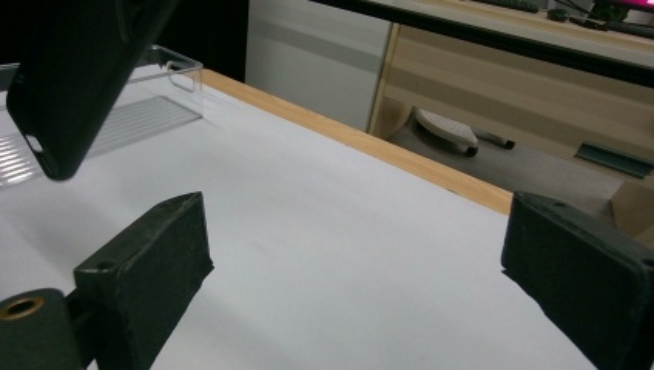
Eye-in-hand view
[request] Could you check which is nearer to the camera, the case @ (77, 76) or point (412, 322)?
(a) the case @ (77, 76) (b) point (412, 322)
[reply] a
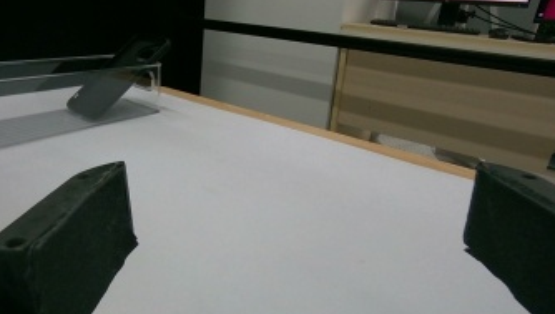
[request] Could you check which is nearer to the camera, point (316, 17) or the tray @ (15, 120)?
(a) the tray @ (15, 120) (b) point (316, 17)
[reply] a
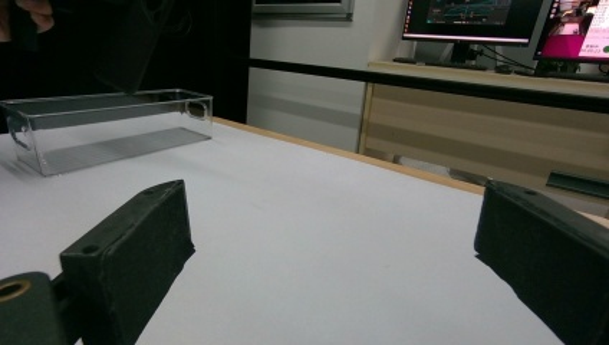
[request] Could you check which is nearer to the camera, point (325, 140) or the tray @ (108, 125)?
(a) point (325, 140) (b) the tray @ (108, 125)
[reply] b
